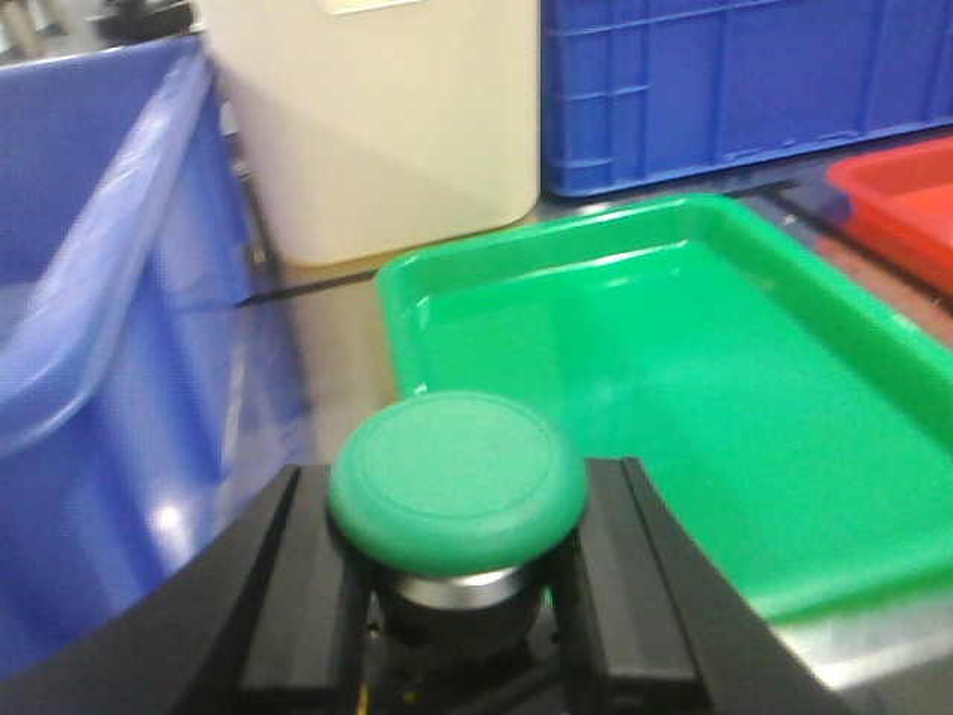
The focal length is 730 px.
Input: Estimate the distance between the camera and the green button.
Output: About 11 cm.
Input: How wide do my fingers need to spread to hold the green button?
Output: About 4 cm.
